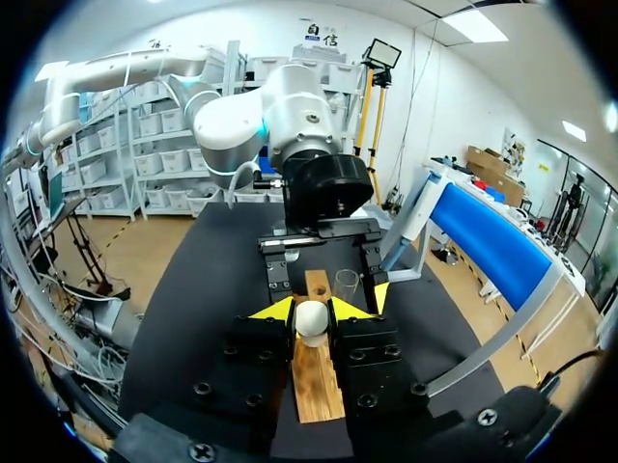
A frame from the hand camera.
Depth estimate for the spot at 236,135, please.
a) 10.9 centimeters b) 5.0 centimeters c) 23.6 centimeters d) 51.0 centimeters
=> c
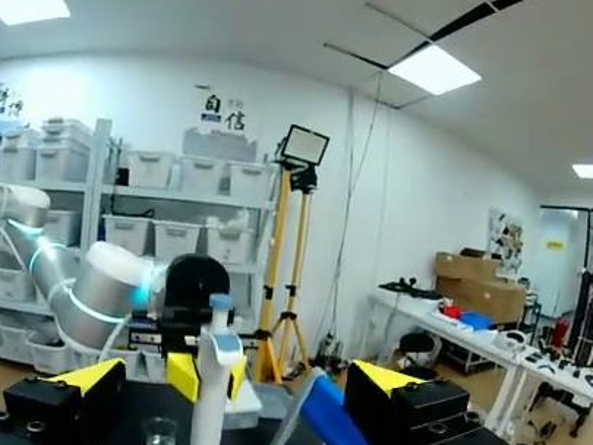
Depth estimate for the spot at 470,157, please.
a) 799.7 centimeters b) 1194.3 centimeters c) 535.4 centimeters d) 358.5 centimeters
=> d
